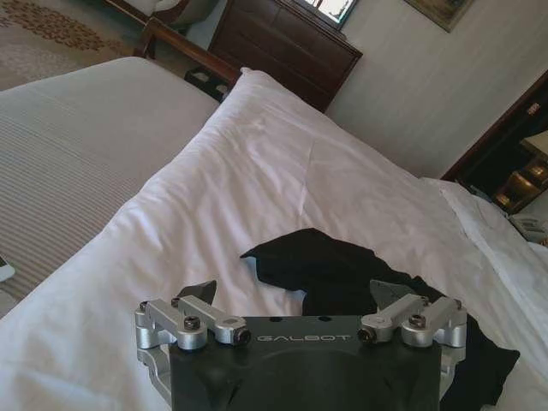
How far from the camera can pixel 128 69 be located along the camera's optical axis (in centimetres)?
129.9

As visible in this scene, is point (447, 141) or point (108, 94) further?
point (447, 141)

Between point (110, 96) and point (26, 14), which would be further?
point (26, 14)

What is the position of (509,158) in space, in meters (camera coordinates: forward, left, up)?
(3.323, -2.322, 0.510)

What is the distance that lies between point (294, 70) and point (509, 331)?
2530mm

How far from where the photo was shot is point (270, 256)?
59.3 centimetres

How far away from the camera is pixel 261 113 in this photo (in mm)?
1180

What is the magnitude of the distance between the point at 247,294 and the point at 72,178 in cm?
50.4

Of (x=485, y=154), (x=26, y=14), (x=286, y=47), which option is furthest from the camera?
(x=485, y=154)

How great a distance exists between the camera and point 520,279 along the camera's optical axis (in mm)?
1137

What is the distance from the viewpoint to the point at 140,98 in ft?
3.846

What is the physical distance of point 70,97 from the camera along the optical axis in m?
0.967

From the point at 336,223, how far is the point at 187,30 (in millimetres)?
2991

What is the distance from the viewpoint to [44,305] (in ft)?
1.232

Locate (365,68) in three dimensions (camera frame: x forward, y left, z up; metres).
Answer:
(3.222, -0.863, 1.355)

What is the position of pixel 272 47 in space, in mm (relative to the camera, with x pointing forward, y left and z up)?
(2802, 21, 1357)

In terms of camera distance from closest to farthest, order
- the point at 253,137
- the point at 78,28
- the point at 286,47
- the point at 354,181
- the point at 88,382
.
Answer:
the point at 88,382
the point at 253,137
the point at 354,181
the point at 78,28
the point at 286,47

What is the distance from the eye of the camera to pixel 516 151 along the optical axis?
3.276m

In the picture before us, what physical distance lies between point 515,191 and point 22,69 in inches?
121.42

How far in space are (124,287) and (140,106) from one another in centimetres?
87.6

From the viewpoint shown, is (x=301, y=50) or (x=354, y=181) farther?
(x=301, y=50)

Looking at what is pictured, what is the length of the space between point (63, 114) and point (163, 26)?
2.702ft

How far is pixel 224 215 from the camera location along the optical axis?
2.120 feet
